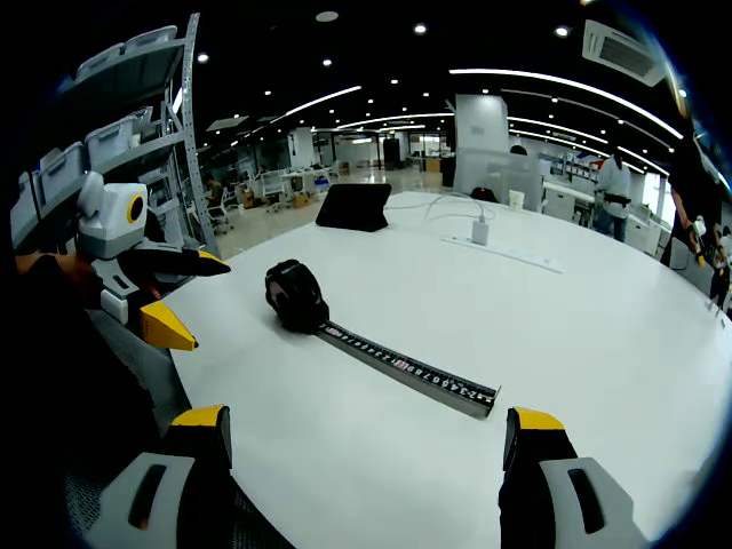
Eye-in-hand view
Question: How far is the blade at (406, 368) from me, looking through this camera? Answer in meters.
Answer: Depth: 0.236 meters.

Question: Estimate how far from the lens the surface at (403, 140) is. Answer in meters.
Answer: Roughly 4.767 meters from the viewpoint.

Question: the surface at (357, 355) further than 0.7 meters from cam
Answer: No

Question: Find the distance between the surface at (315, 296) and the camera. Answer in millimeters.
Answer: The surface at (315, 296) sits about 296 millimeters away.

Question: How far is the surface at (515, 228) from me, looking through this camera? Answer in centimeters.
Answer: Its depth is about 62.5 centimeters.

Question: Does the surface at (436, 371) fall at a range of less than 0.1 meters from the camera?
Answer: No

